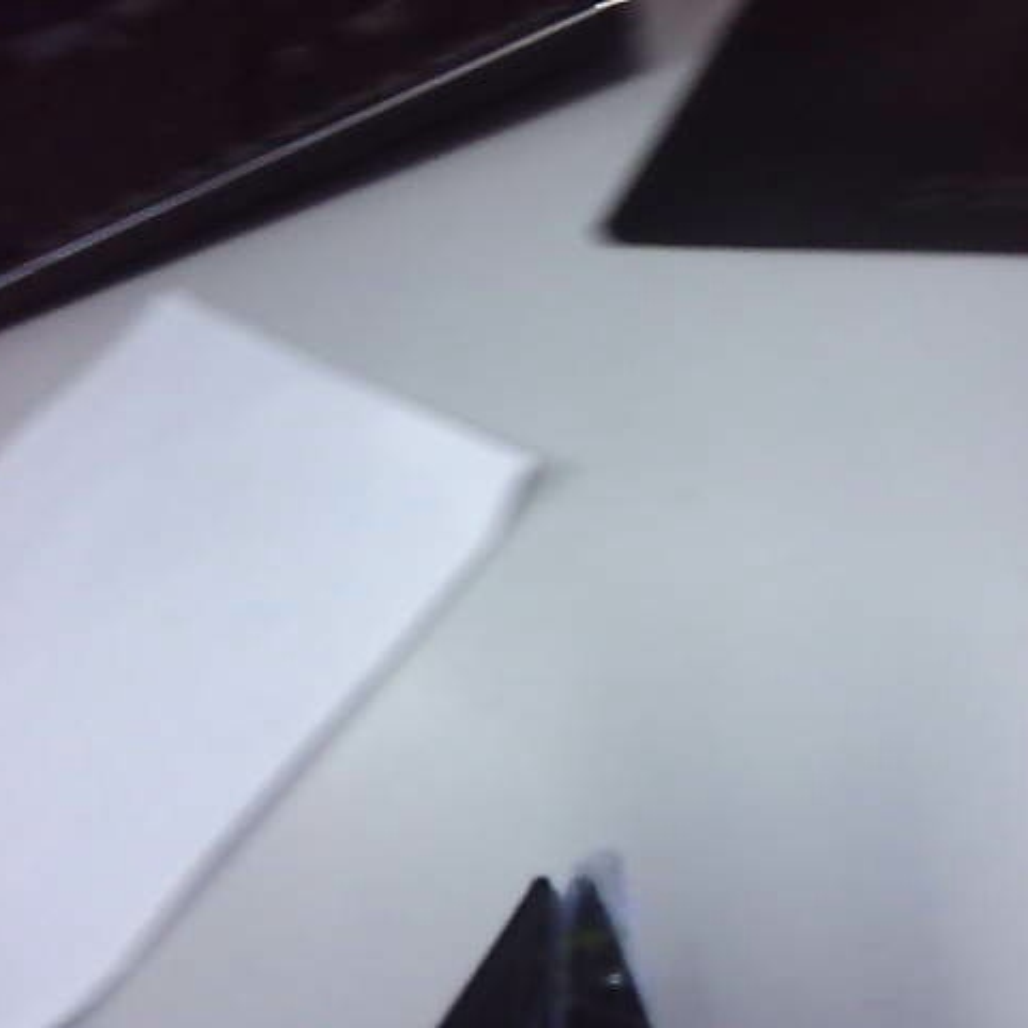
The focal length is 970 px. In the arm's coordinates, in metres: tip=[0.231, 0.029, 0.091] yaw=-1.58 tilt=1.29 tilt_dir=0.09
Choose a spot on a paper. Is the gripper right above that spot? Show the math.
Paper: pixel (219, 530)
Going straight down, the gripper lands: below the image
Gap right in the image ≈ -0.148 m
Gap up in the image ≈ 0.142 m
Image right, in the arm's axes = (cos(yaw), sin(yaw)) = (cos(-1.58), sin(-1.58)) = (-0.009, -1.000)
Image up, in the arm's axes = (-sin(yaw), cos(yaw)) = (1.000, -0.009)
Move = gap right × image right + gap up × image up = -0.148 × (-0.009, -1.000) + 0.142 × (1.000, -0.009) = (0.143, 0.147) m
Target = tip + move = (0.231, 0.029) + (0.143, 0.147) = (0.374, 0.176) m
Distance to move = √(0.143² + 0.147²) = 0.205 m
Lined up (within 0.02 m)? 0.205 ≥ 0.02, so no
